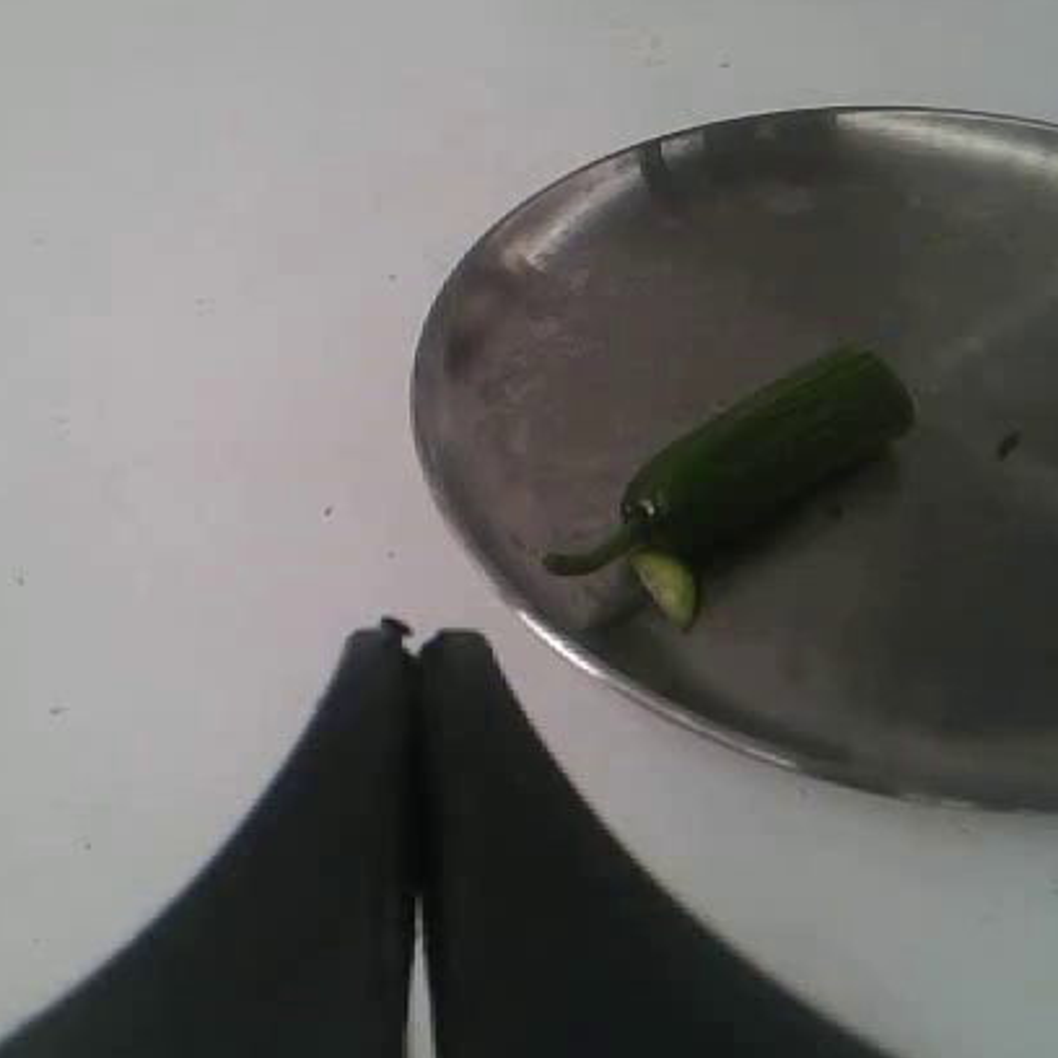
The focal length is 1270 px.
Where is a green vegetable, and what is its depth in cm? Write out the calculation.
Position in the image: (820, 421)
Opposite edges: (569, 575), (894, 375)
Size in pixels = sqrt((894 - 569)**2 + (575 - 375)**2) = 382 px
Real size ~ 9.8 cm
Depth = focal length * real size / size in pixels = 1270 * 9.8 / 382 = 32.6 cm
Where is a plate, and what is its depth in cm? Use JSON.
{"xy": [986, 621], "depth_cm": 28.3}
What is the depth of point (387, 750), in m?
0.092
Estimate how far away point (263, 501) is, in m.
0.341
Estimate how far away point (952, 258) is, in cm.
38.4
